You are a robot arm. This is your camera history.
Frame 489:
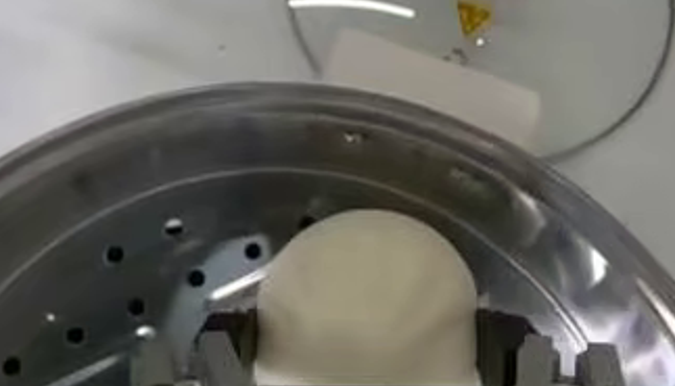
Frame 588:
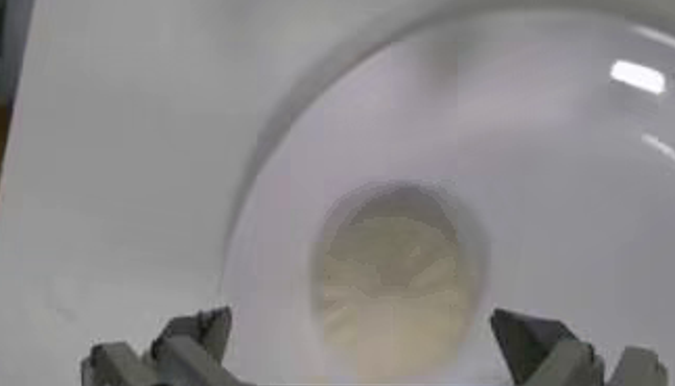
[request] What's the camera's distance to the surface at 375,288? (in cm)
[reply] 33.6
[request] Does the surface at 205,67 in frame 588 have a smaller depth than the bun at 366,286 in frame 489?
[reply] No
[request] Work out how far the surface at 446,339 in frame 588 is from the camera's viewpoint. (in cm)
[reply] 33.3
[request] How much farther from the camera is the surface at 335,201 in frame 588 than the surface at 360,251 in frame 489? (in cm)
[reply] 12.4
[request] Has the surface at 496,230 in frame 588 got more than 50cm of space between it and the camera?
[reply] No
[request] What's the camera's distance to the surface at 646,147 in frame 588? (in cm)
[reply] 34.7
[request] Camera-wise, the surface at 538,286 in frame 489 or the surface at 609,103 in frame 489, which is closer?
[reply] surface at 538,286 in frame 489
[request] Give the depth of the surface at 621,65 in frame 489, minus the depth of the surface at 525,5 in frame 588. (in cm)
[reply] 10.4
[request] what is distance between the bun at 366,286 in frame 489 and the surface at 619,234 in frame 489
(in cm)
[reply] 7.9
